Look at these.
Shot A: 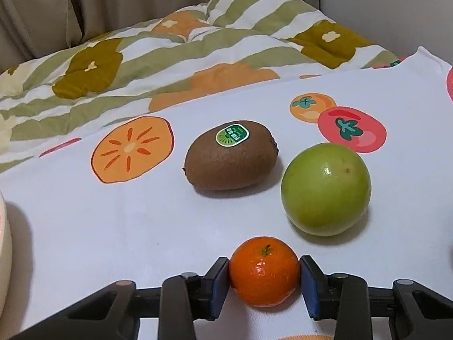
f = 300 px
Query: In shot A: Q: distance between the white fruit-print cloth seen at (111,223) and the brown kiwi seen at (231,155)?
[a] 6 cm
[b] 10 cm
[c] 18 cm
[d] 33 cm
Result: [b]
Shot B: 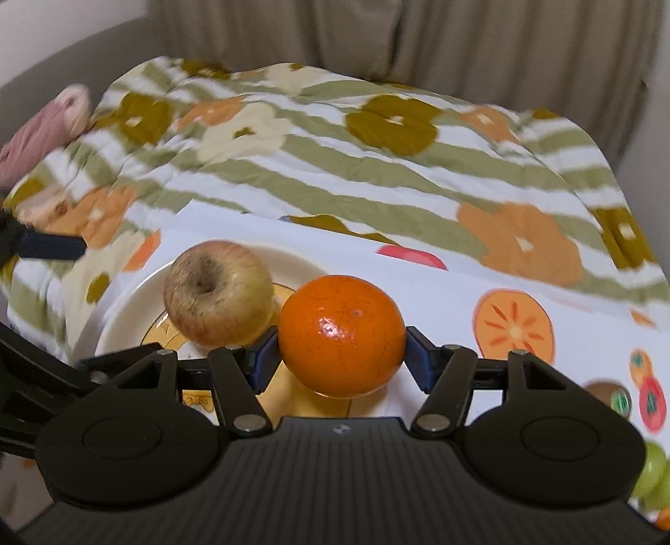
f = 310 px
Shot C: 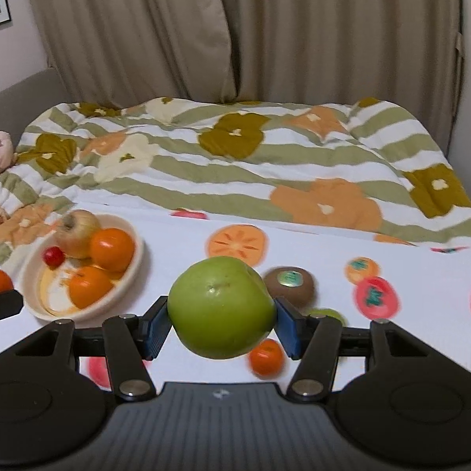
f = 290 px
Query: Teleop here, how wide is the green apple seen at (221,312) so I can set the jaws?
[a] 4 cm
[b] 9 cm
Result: [a]
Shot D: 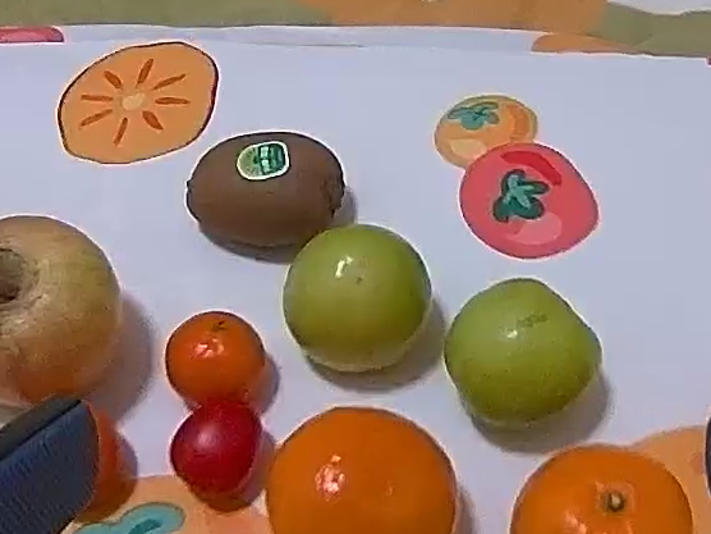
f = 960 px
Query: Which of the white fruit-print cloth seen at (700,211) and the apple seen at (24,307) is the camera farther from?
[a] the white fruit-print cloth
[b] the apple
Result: [a]
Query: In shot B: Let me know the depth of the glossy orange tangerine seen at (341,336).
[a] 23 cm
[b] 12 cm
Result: [b]
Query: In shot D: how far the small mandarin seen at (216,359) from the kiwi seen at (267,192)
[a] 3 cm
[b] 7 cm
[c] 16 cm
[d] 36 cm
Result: [b]
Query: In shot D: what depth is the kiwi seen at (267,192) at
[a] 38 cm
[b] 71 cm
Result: [a]
